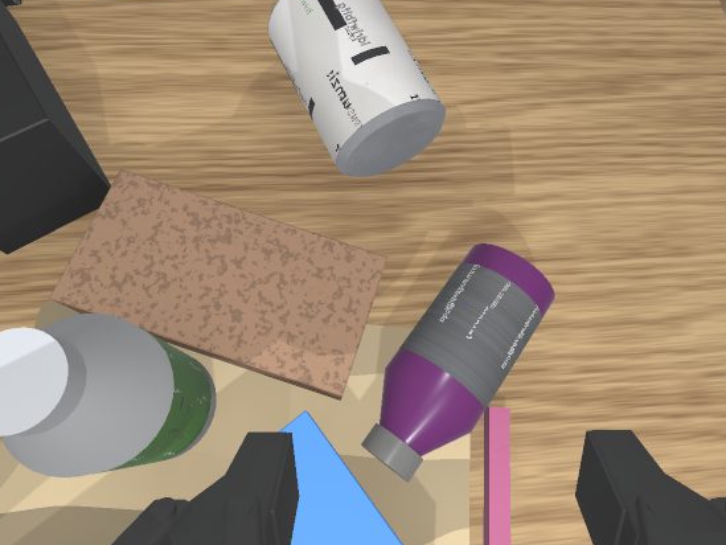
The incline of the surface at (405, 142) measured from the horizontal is 90 degrees.
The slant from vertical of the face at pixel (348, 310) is 90 degrees.
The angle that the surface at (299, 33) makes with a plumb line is 43 degrees.
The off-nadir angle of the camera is 16 degrees.
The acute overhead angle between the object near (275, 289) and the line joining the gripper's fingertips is 18 degrees.
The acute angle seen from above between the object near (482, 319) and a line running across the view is 53 degrees.
